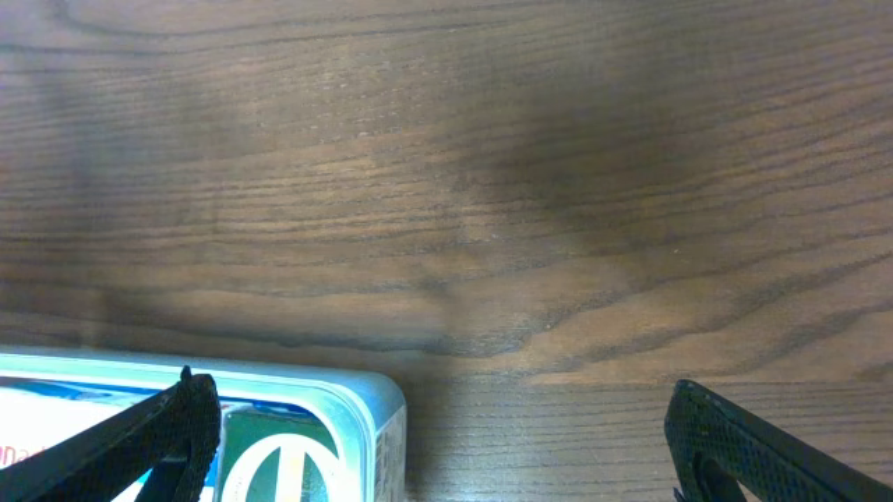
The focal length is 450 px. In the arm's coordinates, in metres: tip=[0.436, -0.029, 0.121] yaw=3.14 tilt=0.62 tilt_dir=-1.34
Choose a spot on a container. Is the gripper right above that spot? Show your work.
Container: pixel (342, 419)
Going straight down, the gripper lands at: (487, 365)
Error right in the image ≈ -0.048 m
Error up in the image ≈ -0.014 m
Image right, in the arm's axes = (cos(yaw), sin(yaw)) = (cos(3.14), sin(3.14)) = (-1.000, 0.002)
Image up, in the arm's axes = (-sin(yaw), cos(yaw)) = (-0.002, -1.000)
Move = error right × image right + error up × image up = -0.048 × (-1.000, 0.002) + (-0.014) × (-0.002, -1.000) = (0.048, 0.014) m
Goal = tip + move = (0.436, -0.029) + (0.048, 0.014) = (0.484, -0.015) m
Distance to move = √(0.048² + 0.014²) = 0.050 m
Lined up (within 0.02 m)? 0.050 ≥ 0.02, so no
